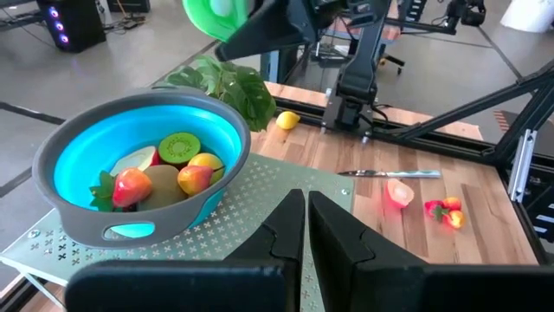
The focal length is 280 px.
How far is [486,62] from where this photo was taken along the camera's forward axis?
347.3 centimetres

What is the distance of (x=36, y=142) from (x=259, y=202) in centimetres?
222.7

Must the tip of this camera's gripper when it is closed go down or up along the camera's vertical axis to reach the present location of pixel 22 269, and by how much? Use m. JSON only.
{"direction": "down", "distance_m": 0.090}

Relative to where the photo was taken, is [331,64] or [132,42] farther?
[132,42]

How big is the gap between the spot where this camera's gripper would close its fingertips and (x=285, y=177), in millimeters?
261

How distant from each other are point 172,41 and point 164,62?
62.5 cm

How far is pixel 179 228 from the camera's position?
209mm

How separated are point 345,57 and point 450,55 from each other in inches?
70.11

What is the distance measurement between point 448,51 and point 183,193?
14.382 ft

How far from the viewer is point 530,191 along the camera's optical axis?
661mm

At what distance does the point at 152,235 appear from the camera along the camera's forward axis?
0.662 feet

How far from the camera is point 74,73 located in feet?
8.66

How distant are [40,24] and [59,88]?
1509mm

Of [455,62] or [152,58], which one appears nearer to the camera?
[152,58]

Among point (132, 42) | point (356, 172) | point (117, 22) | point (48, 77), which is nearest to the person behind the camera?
point (356, 172)

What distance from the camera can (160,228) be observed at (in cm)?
20.6

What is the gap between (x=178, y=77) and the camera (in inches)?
16.67

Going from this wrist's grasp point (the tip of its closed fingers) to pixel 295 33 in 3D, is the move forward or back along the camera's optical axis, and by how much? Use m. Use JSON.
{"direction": "forward", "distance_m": 0.127}

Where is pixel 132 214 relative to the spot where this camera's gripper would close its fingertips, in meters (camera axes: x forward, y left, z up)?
(0.101, 0.121, -0.023)

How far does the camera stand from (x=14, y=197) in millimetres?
1518

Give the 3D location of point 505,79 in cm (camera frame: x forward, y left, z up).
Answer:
(313.8, -257.3, 89.3)

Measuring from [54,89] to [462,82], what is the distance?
155.71 inches

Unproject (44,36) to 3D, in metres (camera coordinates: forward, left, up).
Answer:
(3.194, 2.695, 1.396)

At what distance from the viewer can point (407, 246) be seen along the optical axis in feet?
1.57

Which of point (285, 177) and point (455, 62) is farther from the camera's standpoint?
point (455, 62)

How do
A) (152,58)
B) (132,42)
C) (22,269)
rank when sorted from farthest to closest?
(132,42) → (152,58) → (22,269)

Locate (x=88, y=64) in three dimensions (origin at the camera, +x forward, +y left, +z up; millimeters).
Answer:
(2787, 1908, 940)
